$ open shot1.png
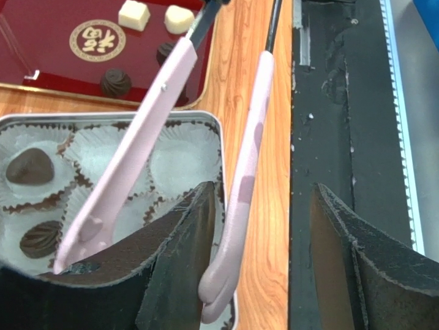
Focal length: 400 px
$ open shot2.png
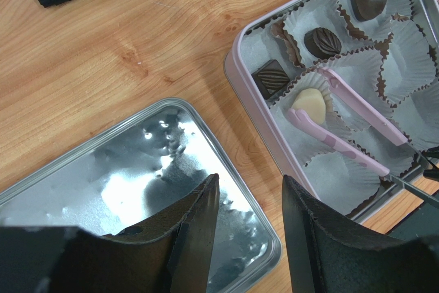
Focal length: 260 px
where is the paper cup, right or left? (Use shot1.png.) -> left
